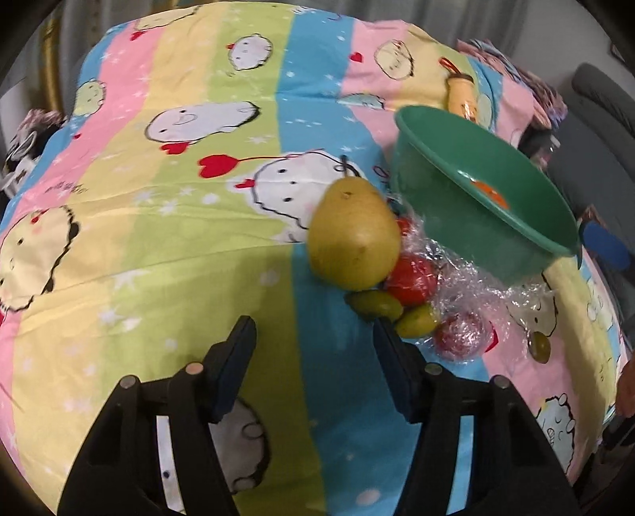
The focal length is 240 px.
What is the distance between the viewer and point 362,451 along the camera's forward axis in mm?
90

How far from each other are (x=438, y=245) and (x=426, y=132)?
156mm

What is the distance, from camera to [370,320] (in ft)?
0.439

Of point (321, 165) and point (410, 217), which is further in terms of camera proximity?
point (321, 165)

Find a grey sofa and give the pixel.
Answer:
(595,119)

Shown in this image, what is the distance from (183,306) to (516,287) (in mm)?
259

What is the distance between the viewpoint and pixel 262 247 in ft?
0.508

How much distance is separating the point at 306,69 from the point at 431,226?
38.2 cm

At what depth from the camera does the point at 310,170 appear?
0.215 meters

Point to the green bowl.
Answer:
[476, 167]

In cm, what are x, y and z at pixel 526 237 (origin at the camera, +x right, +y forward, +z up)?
(12.3, 10.5, 1.3)

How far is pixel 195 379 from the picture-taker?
0.220ft

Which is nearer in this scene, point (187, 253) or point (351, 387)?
point (351, 387)

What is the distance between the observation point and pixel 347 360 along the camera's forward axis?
0.396 feet

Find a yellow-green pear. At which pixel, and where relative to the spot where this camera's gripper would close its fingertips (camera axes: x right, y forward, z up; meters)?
(353, 234), offset (0.017, -0.017, 0.046)

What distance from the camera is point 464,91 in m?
0.347

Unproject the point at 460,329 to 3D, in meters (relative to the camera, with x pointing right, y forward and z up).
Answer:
(0.076, 0.110, -0.037)

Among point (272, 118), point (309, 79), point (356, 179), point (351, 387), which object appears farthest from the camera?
point (309, 79)

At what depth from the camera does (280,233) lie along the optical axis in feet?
0.539

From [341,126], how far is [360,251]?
24.8 cm
